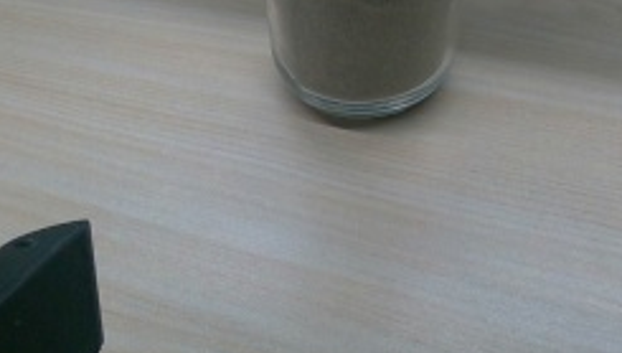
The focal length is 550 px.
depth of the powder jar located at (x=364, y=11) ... 6 inches.
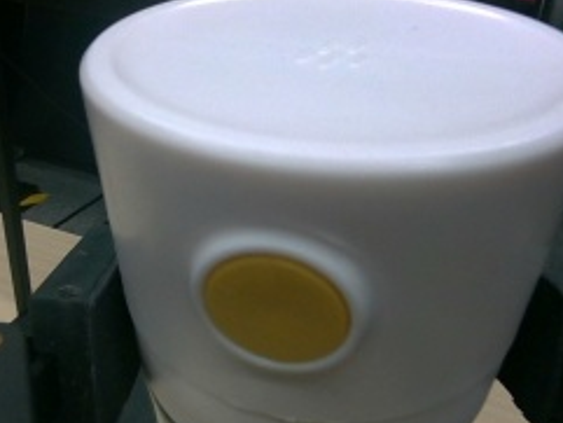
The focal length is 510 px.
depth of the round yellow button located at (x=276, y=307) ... 2 inches.
